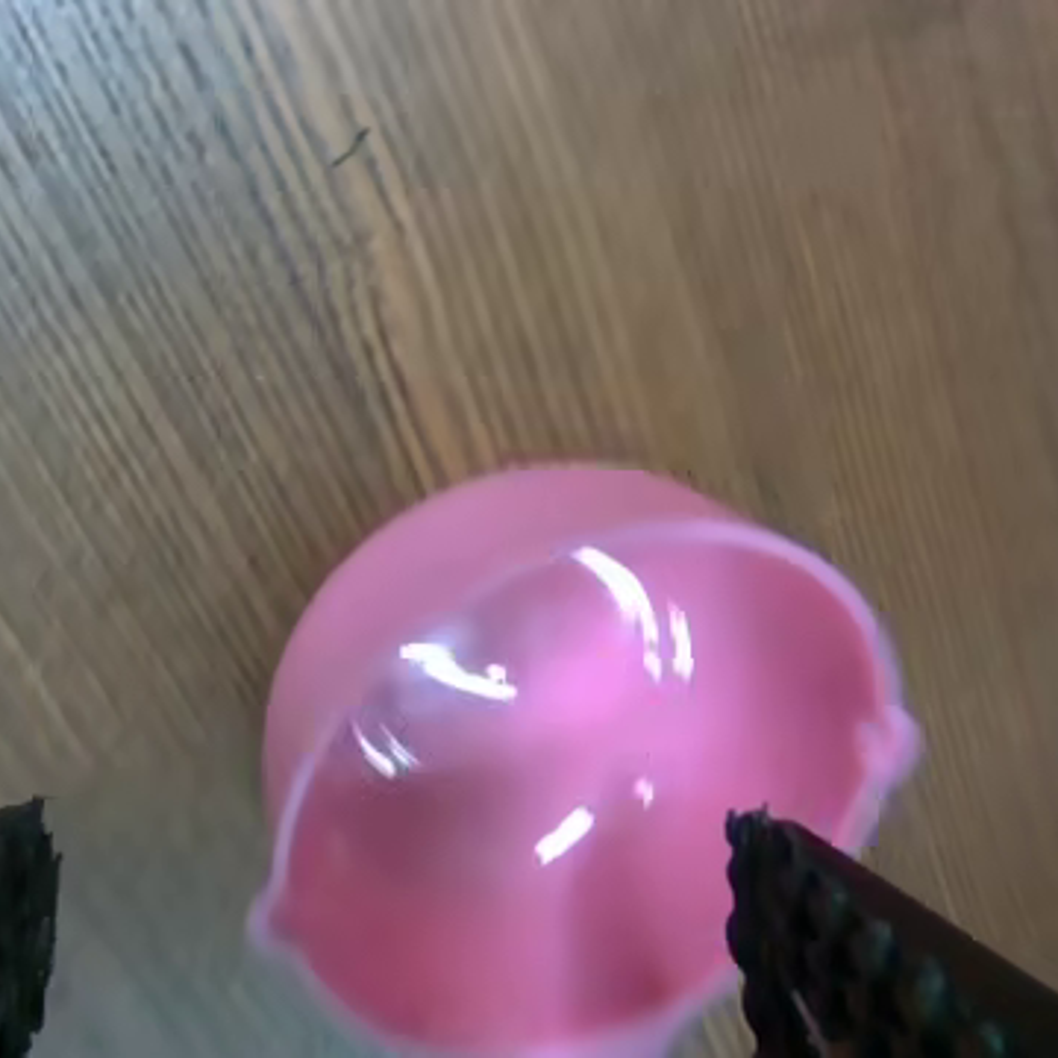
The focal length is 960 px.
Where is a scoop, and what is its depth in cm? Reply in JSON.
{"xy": [589, 671], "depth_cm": 13.3}
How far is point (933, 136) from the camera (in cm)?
14.0
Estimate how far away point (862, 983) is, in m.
0.075
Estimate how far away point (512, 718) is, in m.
0.136
